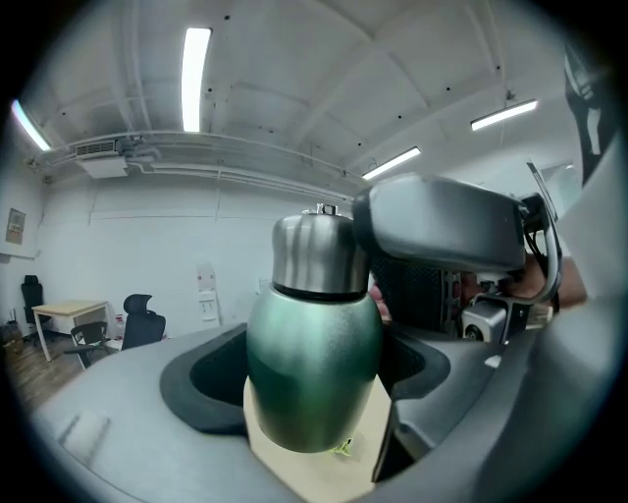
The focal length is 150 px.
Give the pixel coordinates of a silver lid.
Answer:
(319, 254)

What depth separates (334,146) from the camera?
291.9cm

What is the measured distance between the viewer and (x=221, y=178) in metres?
2.063

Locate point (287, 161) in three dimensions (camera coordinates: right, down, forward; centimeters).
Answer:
(-59.8, -200.1, 300.2)

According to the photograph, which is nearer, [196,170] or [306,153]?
[196,170]

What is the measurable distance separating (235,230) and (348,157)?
309.7 cm

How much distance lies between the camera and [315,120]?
2.187m

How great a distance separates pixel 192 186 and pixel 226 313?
2319mm

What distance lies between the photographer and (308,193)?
3.030m

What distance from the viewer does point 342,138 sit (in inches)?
104.88

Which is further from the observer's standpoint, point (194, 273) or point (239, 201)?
point (239, 201)

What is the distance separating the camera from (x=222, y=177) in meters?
2.050

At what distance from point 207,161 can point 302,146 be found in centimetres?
196.9

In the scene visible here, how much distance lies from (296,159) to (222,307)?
3188 mm

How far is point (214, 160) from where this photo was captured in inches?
86.86

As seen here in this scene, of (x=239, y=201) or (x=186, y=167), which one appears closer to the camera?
(x=186, y=167)

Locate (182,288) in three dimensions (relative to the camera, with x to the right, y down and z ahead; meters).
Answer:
(-2.067, 0.590, 1.838)

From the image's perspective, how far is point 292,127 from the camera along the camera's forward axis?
7.536 ft
